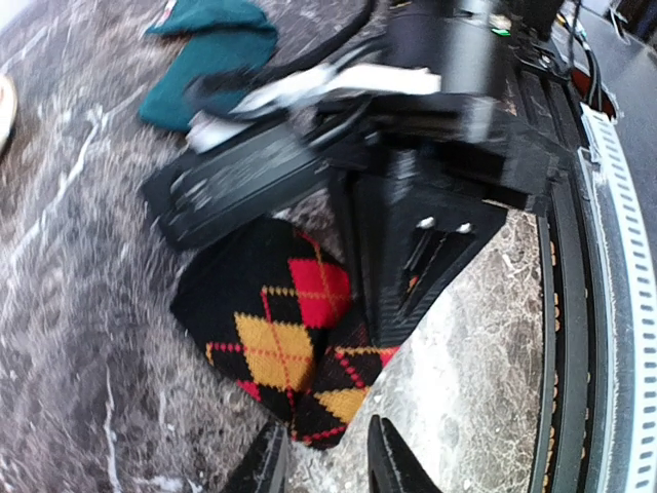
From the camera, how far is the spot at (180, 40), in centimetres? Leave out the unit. 27.3
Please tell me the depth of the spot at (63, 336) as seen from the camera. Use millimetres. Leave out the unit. 166
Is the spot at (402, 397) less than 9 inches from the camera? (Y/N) Y
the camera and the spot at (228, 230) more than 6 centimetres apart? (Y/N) Y
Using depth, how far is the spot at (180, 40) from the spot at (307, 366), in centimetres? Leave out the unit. 30.1
